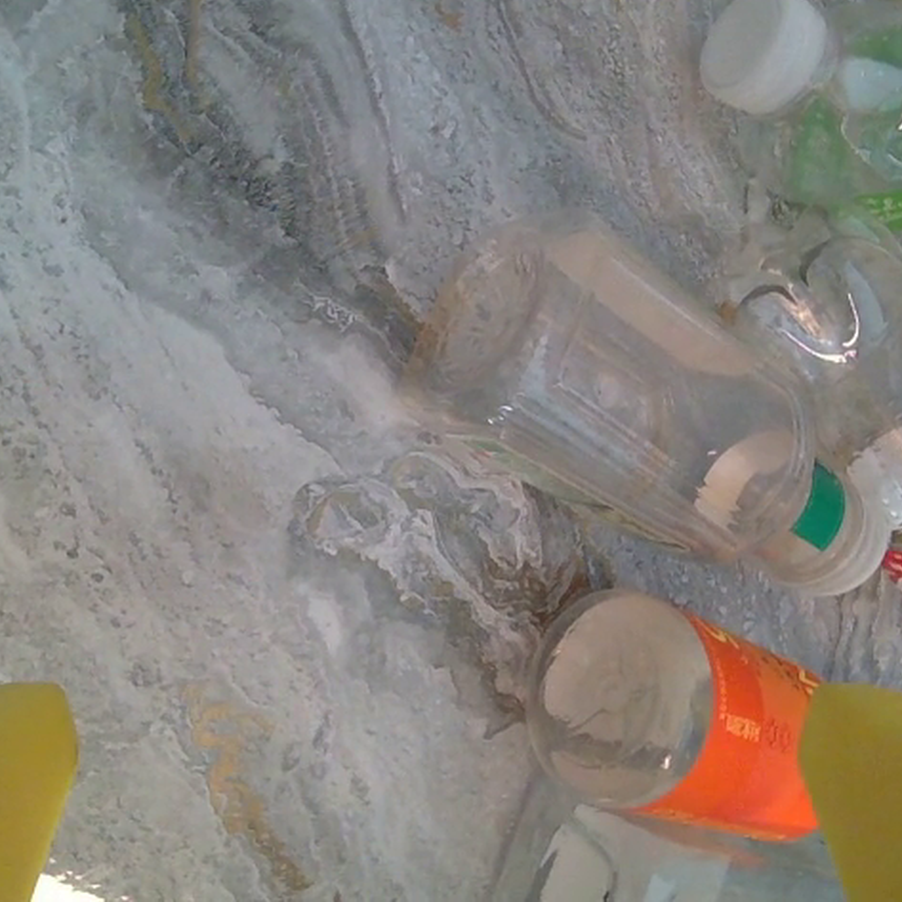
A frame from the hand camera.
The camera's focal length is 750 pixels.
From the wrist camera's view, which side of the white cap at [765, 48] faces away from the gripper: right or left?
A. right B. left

A. right

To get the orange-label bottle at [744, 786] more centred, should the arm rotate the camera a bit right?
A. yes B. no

A. yes

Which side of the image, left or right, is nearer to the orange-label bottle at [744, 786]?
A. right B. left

A. right

